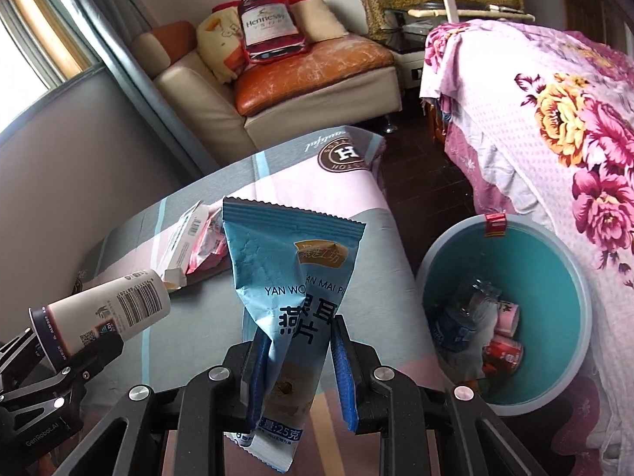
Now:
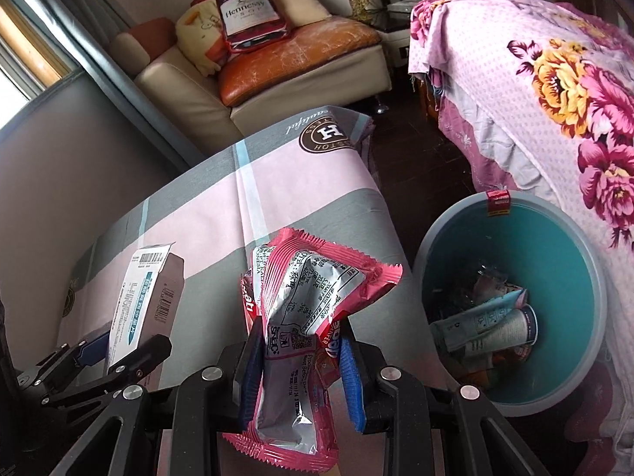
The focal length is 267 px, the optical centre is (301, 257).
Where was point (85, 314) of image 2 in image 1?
hidden
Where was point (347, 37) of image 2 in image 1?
[362, 57]
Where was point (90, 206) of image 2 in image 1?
[102, 201]
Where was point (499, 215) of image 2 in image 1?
[495, 236]
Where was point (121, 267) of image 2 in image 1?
[134, 262]
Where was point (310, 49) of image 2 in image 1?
[326, 66]
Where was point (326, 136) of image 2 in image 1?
[343, 157]
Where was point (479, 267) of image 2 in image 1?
[474, 281]
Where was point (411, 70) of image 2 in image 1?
[422, 95]
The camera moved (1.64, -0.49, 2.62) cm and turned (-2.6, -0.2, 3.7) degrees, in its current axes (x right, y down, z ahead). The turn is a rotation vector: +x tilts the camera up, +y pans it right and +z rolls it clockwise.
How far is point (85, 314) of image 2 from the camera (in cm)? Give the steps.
Match in image 1: hidden, so can't triangulate
Depth ~ 36.7 cm
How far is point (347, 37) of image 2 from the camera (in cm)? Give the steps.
Match in image 1: (362, 57)
Lens distortion: too large to triangulate
Depth ~ 69.4 cm
